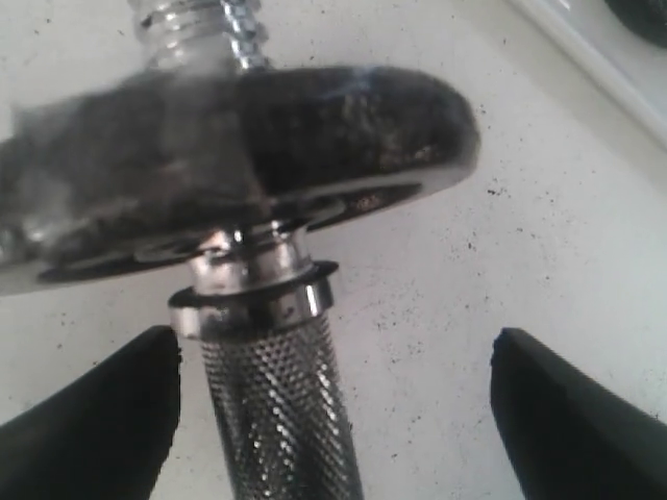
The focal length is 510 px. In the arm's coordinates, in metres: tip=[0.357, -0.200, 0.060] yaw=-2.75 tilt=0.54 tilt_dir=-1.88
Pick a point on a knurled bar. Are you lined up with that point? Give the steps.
Knurled bar: at (282, 418)
Where the gripper would land: (294, 338)
Gap right in the picture ≈ -0.021 m
Gap up in the picture ≈ -0.002 m
Picture right, in the arm's axes = (cos(yaw), sin(yaw)) = (cos(-2.75), sin(-2.75)) = (-0.924, -0.382)
Picture up, in the arm's axes = (-sin(yaw), cos(yaw)) = (0.382, -0.924)
Move = gap right × picture right + gap up × picture up = -0.021 × (-0.924, -0.382) + (-0.002) × (0.382, -0.924) = (0.019, 0.010) m
Goal = tip + move = (0.357, -0.200) + (0.019, 0.010) = (0.376, -0.190) m
Length of the move = √(0.019² + 0.010²) = 0.021 m
Lined up (within 0.02 m)? 0.021 ≥ 0.02, so no
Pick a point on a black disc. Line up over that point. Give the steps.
Black disc: at (314, 125)
Where the gripper would land: (294, 338)
Gap right in the picture ≈ -0.028 m (as if seen from straight overhead; perspective puts the point's pixel right of the landing spot)
Gap up in the picture ≈ 0.040 m
Picture right, in the arm's axes = (cos(yaw), sin(yaw)) = (cos(-2.75), sin(-2.75)) = (-0.924, -0.382)
Picture up, in the arm's axes = (-sin(yaw), cos(yaw)) = (0.382, -0.924)
Move = gap right × picture right + gap up × picture up = -0.028 × (-0.924, -0.382) + 0.040 × (0.382, -0.924) = (0.041, -0.026) m
Goal = tip + move = (0.357, -0.200) + (0.041, -0.026) = (0.398, -0.226) m
Length of the move = √(0.041² + (-0.026)²) = 0.049 m
Lined up to begin with (within 0.02 m)? 0.049 ≥ 0.02, so no
